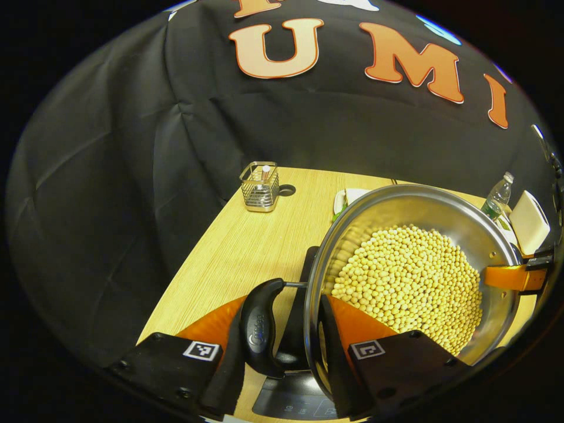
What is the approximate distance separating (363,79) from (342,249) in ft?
1.719

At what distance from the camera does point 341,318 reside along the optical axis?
0.288 ft

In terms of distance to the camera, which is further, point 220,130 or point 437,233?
point 220,130

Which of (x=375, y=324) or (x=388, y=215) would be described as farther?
(x=388, y=215)

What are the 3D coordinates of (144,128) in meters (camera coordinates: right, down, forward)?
(-0.478, -0.329, 0.463)

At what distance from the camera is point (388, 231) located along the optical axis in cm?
19.2

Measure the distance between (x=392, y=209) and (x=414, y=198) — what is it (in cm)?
3.1

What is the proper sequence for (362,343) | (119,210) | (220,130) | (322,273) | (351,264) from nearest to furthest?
(362,343)
(322,273)
(351,264)
(119,210)
(220,130)

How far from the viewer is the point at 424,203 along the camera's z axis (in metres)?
0.171

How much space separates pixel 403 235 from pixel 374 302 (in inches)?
3.88

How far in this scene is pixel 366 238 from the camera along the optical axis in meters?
0.187

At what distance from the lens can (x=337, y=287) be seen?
0.497 feet

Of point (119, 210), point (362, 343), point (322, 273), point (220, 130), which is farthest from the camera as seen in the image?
point (220, 130)

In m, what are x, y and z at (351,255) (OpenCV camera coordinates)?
(0.073, 0.052, 0.181)

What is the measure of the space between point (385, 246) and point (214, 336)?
185 mm

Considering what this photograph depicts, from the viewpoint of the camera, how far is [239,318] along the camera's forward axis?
93mm

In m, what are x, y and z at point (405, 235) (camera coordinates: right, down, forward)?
(0.145, 0.032, 0.185)

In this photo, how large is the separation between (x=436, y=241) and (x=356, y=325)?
7.18 inches

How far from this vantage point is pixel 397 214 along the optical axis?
0.594 ft

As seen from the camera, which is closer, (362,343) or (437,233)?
(362,343)

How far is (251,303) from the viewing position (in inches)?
4.11

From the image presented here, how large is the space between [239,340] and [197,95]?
2.547 ft

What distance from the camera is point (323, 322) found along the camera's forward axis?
0.299 feet
